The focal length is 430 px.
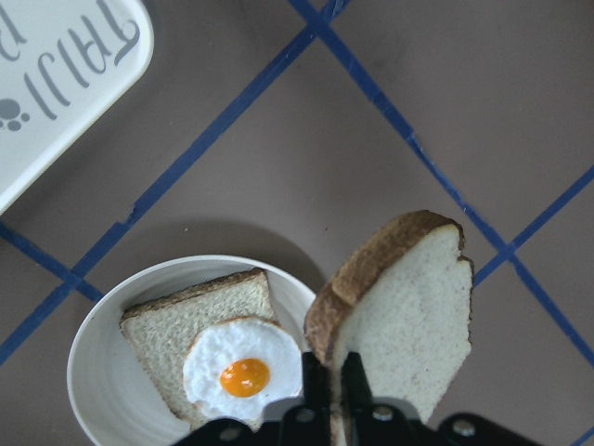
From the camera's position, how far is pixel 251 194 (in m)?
0.308

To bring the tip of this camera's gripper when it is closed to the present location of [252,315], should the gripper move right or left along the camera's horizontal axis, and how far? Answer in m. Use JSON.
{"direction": "left", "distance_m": 0.047}

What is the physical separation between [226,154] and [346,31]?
115 millimetres

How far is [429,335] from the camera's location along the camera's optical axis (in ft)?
0.629

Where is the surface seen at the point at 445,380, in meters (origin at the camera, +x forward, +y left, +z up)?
(0.221, -0.074, -0.083)

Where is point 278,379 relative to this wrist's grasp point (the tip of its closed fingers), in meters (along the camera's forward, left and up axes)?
(0.166, 0.029, -0.061)

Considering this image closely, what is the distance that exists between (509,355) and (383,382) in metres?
0.274

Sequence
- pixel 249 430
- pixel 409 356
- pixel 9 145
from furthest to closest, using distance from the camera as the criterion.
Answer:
1. pixel 9 145
2. pixel 409 356
3. pixel 249 430

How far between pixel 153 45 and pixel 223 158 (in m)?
0.081

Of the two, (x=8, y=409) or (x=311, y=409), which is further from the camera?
(x=8, y=409)

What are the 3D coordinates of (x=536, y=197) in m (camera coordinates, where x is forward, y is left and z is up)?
(0.351, -0.192, 0.019)

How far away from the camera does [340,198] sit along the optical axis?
0.321 meters

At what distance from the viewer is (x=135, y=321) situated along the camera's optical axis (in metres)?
0.299

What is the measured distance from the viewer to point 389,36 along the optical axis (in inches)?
11.51

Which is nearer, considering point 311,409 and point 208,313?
point 311,409

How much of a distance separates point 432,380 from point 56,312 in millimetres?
260

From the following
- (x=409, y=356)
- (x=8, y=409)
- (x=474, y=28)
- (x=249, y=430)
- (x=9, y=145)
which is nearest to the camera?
(x=249, y=430)

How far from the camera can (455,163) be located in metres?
0.329

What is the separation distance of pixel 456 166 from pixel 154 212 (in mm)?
226

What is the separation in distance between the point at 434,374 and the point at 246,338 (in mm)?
146

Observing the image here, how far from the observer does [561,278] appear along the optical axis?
380 mm

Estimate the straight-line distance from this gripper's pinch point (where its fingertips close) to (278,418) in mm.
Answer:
46

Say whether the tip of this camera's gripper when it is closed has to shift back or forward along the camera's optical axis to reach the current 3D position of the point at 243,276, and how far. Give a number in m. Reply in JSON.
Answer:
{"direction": "forward", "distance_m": 0.147}

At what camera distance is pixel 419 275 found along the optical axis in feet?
0.556

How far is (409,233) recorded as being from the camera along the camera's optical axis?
165 mm

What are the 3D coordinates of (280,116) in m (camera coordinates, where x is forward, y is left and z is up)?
(0.295, 0.015, 0.071)

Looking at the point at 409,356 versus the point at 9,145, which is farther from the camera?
the point at 9,145
